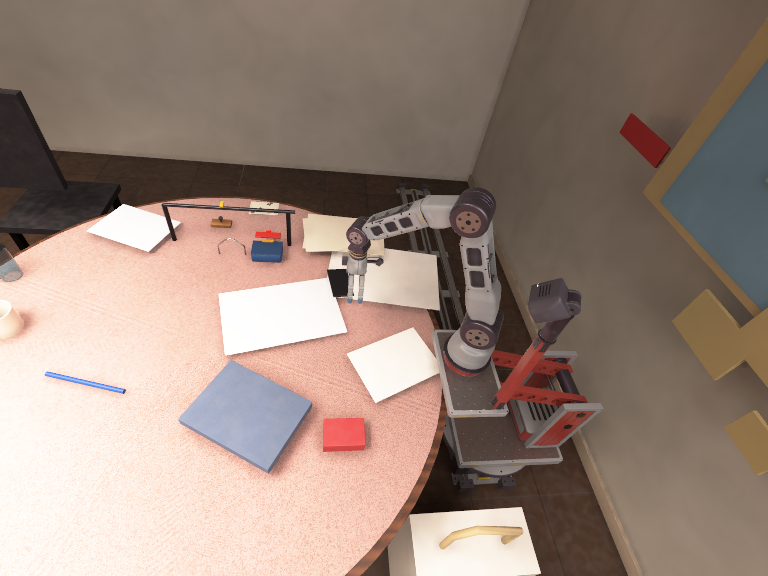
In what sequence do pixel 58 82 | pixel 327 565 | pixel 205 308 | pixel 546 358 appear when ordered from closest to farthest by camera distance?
pixel 327 565 < pixel 205 308 < pixel 546 358 < pixel 58 82

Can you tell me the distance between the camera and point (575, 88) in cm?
234.0

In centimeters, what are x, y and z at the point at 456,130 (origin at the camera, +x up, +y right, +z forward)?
(139.1, 64.0, 355.8)

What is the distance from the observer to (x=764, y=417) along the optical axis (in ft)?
4.30

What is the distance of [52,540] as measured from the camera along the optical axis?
1021 mm

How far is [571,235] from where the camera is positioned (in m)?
2.34

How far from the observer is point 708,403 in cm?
149.9

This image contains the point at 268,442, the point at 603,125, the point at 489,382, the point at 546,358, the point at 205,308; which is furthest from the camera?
the point at 603,125

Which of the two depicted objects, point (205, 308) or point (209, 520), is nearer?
point (209, 520)

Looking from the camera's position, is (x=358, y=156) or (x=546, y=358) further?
(x=358, y=156)

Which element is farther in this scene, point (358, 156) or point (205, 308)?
point (358, 156)

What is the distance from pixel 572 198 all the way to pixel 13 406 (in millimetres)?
2635

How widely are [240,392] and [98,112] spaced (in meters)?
3.12

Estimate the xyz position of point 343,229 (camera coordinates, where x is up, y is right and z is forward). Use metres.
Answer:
(0.285, -0.197, 1.960)

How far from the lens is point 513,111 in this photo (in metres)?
3.09

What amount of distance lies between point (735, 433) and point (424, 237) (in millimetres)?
2279

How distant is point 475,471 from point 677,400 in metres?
0.88

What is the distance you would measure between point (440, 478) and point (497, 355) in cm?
79.3

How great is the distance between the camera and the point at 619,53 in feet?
6.56

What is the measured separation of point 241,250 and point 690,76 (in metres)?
2.00

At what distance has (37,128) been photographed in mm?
1716

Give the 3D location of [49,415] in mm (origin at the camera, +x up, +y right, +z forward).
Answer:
(-387, -1015, 1223)

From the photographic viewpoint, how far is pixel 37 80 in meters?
2.97
